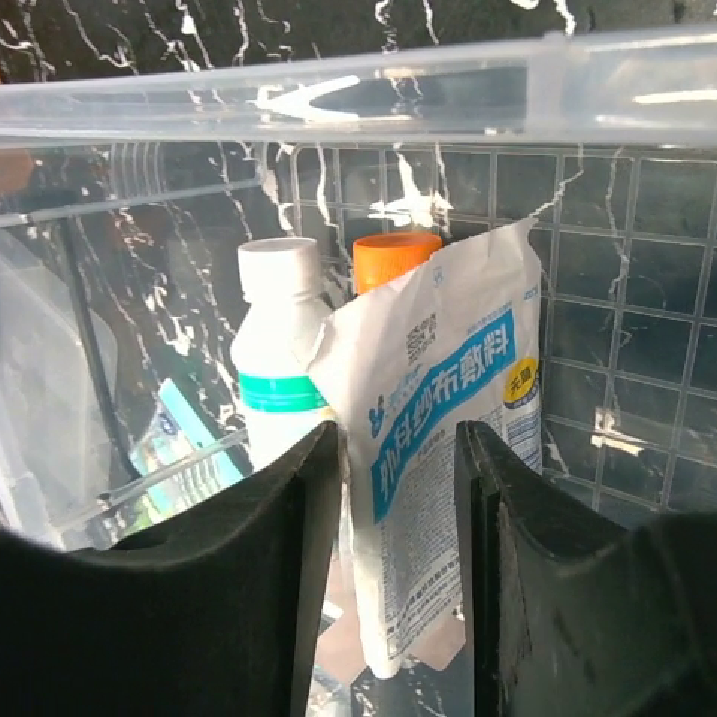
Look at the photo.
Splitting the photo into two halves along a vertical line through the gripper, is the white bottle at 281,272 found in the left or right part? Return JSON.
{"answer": "left"}

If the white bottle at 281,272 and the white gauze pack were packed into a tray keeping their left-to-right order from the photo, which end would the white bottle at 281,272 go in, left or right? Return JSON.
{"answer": "left"}

